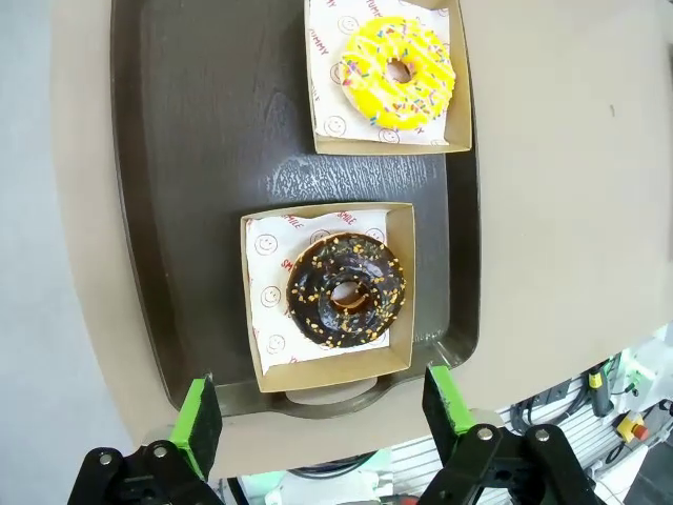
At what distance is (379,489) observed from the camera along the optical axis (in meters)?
0.551

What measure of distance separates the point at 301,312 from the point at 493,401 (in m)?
0.280

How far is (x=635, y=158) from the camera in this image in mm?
394

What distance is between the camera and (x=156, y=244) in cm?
28.3

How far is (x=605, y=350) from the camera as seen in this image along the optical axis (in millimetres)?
453

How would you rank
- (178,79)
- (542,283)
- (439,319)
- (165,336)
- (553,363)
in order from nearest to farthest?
(178,79)
(165,336)
(439,319)
(542,283)
(553,363)

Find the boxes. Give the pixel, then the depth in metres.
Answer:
(405, 316), 0.314 metres

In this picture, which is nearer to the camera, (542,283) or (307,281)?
(307,281)

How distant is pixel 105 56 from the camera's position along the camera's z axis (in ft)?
0.791

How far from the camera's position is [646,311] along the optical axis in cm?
46.8

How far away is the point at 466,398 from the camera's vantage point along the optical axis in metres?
0.395

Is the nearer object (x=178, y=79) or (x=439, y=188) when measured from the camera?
(x=178, y=79)

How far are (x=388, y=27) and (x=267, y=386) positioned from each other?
0.297 metres

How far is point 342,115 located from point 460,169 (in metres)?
0.114

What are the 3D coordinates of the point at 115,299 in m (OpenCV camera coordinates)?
(-0.181, 0.033, 0.286)

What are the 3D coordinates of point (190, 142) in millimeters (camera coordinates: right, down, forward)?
(-109, -91, 275)

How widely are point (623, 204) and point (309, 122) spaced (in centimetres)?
42.5

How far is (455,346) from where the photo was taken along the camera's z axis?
0.355 m
